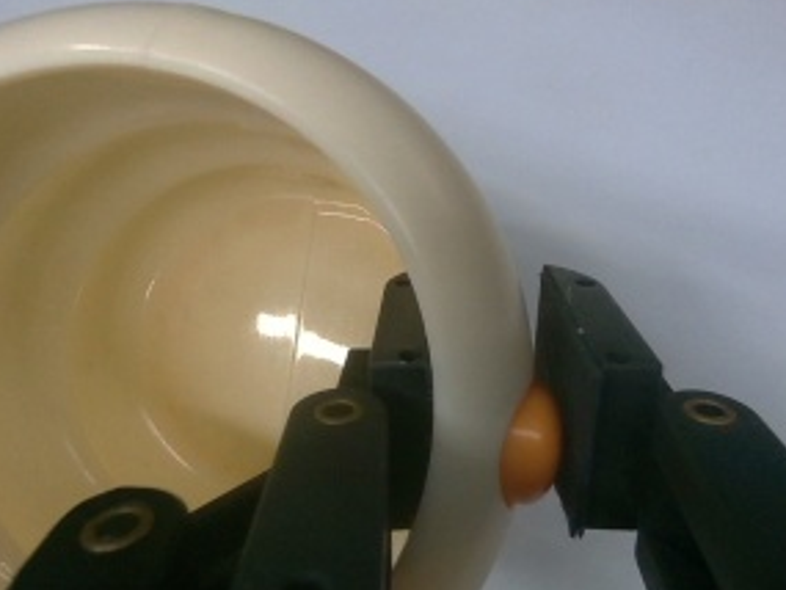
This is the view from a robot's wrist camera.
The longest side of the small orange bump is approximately 1.5 cm.
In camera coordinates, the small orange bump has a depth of 7.8 cm.
